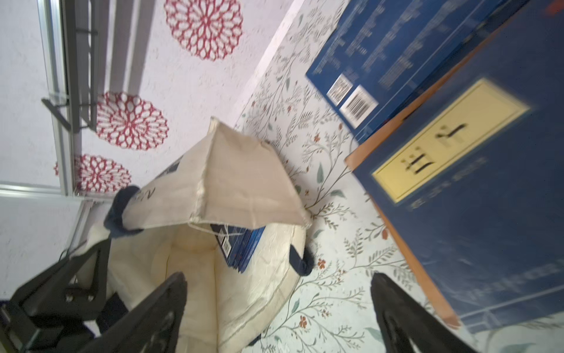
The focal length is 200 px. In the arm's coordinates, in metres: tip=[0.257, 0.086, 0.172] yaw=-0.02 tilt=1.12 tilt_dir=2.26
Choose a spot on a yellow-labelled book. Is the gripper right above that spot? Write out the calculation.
Yellow-labelled book: at (488, 231)
Going straight down, the gripper lands at: (419, 261)
Gap right in the image: about 0.061 m
Gap up in the image: about 0.025 m
Image right, in the arm's axes = (cos(yaw), sin(yaw)) = (cos(-0.02), sin(-0.02)) = (1.000, -0.020)
Image up, in the arm's axes = (-sin(yaw), cos(yaw)) = (0.020, 1.000)
Move = gap right * image right + gap up * image up = 0.061 * (1.000, -0.020) + 0.025 * (0.020, 1.000) = (0.061, 0.024) m
Target = tip + move = (0.257, 0.086) + (0.061, 0.024) = (0.318, 0.110) m
Length of the move = sqrt(0.061^2 + 0.024^2) = 0.066 m
Lined up (within 0.02 m)? 0.066 >= 0.02, so no
